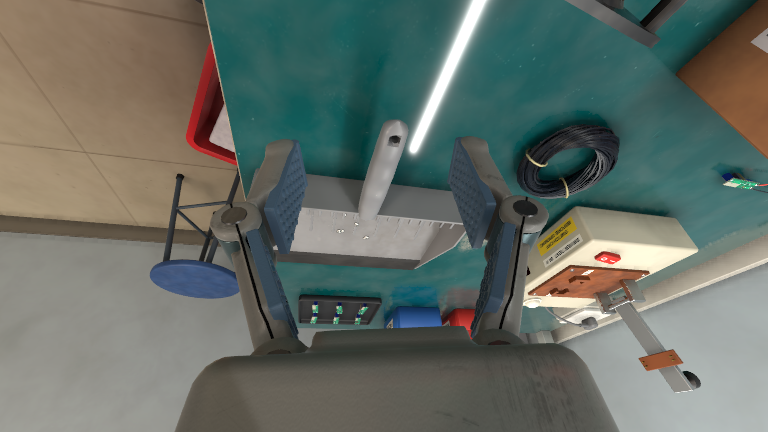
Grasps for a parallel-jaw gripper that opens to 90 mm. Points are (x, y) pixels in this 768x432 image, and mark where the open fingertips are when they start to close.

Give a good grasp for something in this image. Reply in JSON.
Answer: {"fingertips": [[509, 185], [547, 167]]}

